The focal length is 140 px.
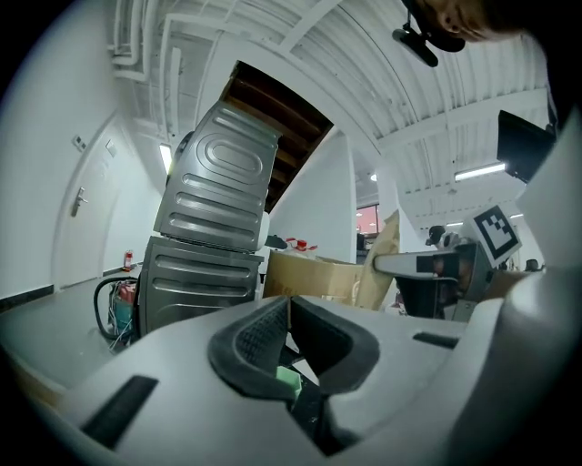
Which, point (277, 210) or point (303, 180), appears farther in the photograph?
point (277, 210)

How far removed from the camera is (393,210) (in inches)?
63.94

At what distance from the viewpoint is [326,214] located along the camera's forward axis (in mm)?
1424

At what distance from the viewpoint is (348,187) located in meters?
1.259

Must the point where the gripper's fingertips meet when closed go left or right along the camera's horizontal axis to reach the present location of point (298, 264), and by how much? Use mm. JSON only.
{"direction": "right", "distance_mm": 39}

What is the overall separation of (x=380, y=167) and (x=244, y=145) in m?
2.095

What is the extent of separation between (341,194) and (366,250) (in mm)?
679

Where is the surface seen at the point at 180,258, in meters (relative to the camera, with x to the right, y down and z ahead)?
(-0.438, 0.112, 0.459)

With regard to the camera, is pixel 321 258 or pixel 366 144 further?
pixel 366 144

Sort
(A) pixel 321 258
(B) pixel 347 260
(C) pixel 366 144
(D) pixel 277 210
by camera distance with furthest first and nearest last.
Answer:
(D) pixel 277 210, (C) pixel 366 144, (A) pixel 321 258, (B) pixel 347 260

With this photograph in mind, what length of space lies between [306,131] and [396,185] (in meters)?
1.494

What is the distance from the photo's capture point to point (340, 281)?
61.6 centimetres

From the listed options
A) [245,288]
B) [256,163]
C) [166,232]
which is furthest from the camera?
[256,163]

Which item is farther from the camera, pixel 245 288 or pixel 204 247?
pixel 245 288

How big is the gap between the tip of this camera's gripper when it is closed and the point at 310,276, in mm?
578

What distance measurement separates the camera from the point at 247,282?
0.620 metres

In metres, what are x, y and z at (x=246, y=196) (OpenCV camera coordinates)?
(-0.216, -0.175, 0.660)

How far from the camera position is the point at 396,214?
0.170 m

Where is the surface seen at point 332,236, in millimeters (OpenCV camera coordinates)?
(410, 50, 1295)

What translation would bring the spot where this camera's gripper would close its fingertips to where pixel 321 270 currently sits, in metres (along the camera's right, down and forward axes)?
(0.139, 0.132, 0.508)

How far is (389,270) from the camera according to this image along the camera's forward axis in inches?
5.73

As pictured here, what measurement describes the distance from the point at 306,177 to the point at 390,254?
75.82 inches

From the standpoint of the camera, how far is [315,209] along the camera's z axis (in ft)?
5.197

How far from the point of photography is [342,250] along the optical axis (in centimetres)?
117.2

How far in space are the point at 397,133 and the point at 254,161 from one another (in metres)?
2.055

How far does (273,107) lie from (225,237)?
150.3cm

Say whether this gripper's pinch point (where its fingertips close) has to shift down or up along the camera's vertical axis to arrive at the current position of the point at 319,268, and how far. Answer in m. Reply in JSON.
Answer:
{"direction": "down", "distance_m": 0.126}
